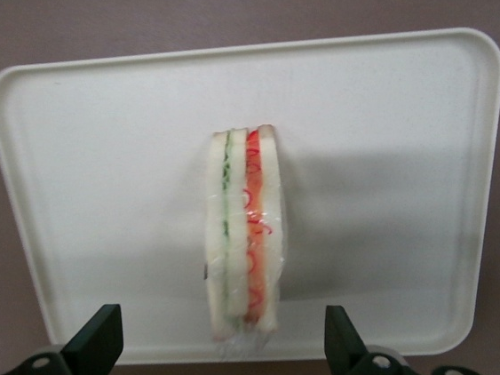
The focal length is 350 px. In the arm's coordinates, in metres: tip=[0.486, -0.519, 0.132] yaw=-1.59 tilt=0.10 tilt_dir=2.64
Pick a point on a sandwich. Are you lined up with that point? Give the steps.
Sandwich: pixel (242, 235)
Going straight down, the gripper lands at: (233, 274)
Error right in the image ≈ 0.006 m
Error up in the image ≈ 0.022 m
Image right, in the arm's axes = (cos(yaw), sin(yaw)) = (cos(-1.59), sin(-1.59)) = (-0.019, -1.000)
Image up, in the arm's axes = (-sin(yaw), cos(yaw)) = (1.000, -0.019)
Move = error right · image right + error up · image up = 0.006 · (-0.019, -1.000) + 0.022 · (1.000, -0.019) = (0.022, -0.006) m
Target = tip + move = (0.486, -0.519) + (0.022, -0.006) = (0.508, -0.525) m
Distance to move = √(0.022² + (-0.006)²) = 0.023 m
Lined up (within 0.02 m)? 0.023 ≥ 0.02, so no
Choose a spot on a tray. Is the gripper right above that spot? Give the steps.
Tray: pixel (99, 159)
Going straight down, the gripper lands at: (233, 274)
Error right in the image ≈ -0.115 m
Error up in the image ≈ 0.054 m
Image right, in the arm's axes = (cos(yaw), sin(yaw)) = (cos(-1.59), sin(-1.59)) = (-0.019, -1.000)
Image up, in the arm's axes = (-sin(yaw), cos(yaw)) = (1.000, -0.019)
Move = error right · image right + error up · image up = -0.115 · (-0.019, -1.000) + 0.054 · (1.000, -0.019) = (0.056, 0.114) m
Target = tip + move = (0.486, -0.519) + (0.056, 0.114) = (0.542, -0.405) m
Distance to move = √(0.056² + 0.114²) = 0.127 m
Lined up (within 0.02 m)? 0.127 ≥ 0.02, so no
